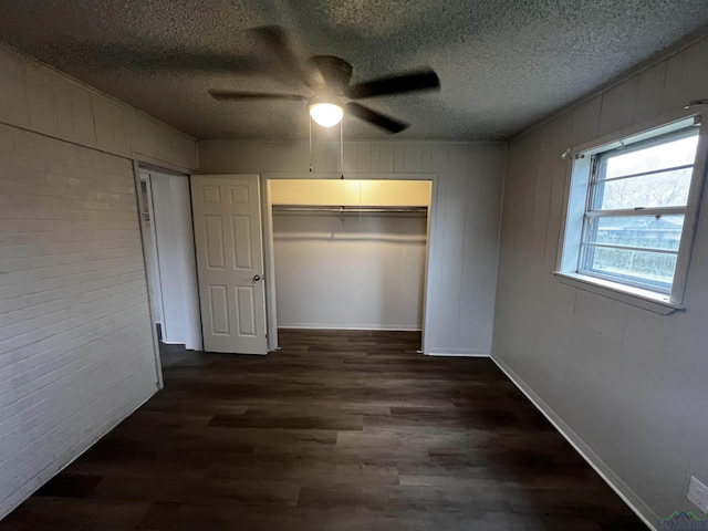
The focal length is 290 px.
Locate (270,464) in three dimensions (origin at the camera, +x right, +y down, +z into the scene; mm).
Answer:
(-534, 1269, 1850)

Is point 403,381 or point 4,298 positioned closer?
point 4,298

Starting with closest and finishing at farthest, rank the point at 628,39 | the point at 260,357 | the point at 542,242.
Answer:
the point at 628,39 < the point at 542,242 < the point at 260,357

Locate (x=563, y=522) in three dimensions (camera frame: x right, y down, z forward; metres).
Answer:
(1.08, 1.32, 1.49)

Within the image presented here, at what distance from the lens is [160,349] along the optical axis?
352 centimetres

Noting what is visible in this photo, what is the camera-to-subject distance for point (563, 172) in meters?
2.19

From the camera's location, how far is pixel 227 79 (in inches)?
70.2

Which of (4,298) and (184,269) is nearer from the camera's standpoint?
(4,298)

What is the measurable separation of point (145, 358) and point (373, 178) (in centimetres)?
277

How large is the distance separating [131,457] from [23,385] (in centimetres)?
76

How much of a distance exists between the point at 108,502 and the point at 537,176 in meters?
3.72

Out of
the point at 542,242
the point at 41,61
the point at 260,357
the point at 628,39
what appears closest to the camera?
the point at 628,39

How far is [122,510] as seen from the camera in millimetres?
1548

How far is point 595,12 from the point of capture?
1.19 meters

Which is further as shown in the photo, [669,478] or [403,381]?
[403,381]

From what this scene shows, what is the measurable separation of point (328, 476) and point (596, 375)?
5.91 feet

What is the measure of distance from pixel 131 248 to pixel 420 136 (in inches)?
111

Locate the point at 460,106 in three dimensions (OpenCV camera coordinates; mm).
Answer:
(810, -1205, 2197)

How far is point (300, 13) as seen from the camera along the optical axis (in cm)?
122

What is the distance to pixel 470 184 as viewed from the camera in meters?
3.13

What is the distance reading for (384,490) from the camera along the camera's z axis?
5.46 feet

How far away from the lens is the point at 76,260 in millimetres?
1891

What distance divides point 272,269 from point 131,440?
1911mm
